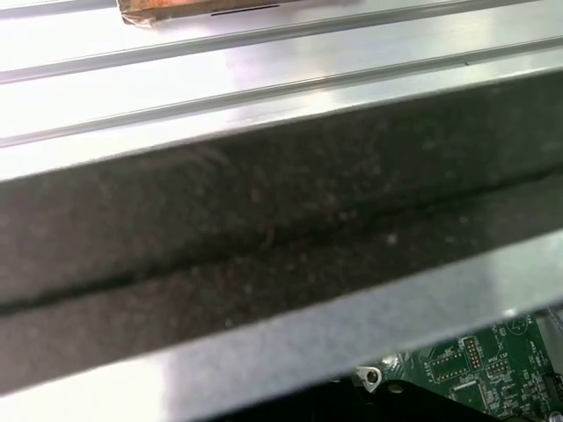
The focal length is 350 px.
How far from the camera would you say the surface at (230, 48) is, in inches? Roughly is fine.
8 in.

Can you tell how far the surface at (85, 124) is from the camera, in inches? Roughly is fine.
8 in.

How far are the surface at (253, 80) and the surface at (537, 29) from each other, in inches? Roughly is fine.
8 in.

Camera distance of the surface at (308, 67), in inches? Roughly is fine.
9 in.

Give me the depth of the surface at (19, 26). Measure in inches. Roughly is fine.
8 in.

